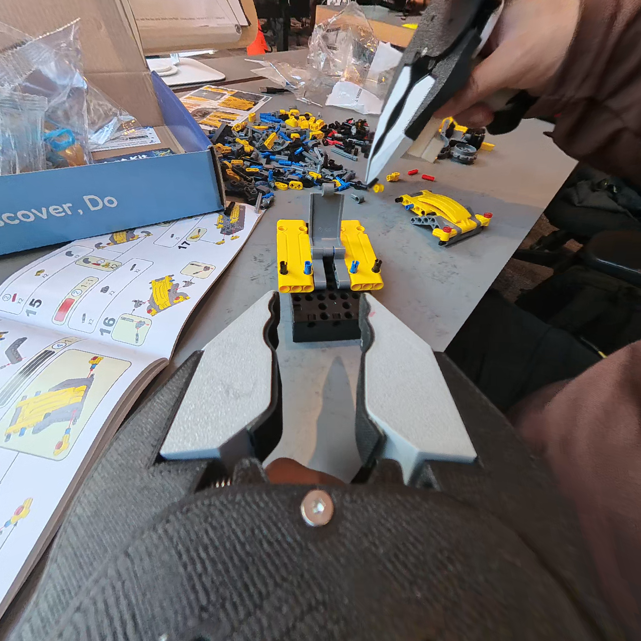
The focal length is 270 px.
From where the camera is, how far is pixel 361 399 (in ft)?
0.250

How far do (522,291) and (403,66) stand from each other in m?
0.794

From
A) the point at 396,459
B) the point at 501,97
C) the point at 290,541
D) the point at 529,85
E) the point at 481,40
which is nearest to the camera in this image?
the point at 290,541

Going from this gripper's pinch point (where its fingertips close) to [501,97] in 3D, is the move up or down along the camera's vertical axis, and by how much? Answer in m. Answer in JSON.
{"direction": "up", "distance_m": 0.189}

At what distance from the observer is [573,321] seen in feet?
2.209

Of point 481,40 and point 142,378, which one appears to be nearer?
point 142,378

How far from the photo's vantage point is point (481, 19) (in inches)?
7.67

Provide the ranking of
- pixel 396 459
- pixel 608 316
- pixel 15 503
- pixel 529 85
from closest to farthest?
pixel 396 459 → pixel 15 503 → pixel 529 85 → pixel 608 316

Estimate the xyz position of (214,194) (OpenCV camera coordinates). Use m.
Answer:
(-0.099, -0.118, 0.251)

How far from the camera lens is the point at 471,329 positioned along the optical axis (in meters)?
0.330

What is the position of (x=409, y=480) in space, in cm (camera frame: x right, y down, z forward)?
(2.2, 4.0, 6.7)

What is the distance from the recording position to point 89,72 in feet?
1.017

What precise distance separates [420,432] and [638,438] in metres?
0.171

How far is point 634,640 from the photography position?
117mm

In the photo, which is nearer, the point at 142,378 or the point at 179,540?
the point at 179,540

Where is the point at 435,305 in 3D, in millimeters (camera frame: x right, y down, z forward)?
(95, -12, 221)

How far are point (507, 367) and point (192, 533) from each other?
342mm

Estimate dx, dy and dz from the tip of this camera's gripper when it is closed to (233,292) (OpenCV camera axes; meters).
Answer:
(-0.068, -0.007, 0.057)

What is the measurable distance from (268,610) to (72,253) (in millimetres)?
267

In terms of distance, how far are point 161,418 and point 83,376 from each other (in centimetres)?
10.9

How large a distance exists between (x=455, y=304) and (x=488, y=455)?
18.2 cm

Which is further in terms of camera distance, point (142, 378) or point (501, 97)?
point (501, 97)

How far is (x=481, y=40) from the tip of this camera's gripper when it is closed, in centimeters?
22.4

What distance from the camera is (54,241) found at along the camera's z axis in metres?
0.214

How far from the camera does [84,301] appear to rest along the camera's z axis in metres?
0.179

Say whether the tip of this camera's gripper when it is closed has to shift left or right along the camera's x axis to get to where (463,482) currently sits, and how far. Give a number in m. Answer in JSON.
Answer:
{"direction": "right", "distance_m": 0.031}

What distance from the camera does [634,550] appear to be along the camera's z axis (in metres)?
0.126
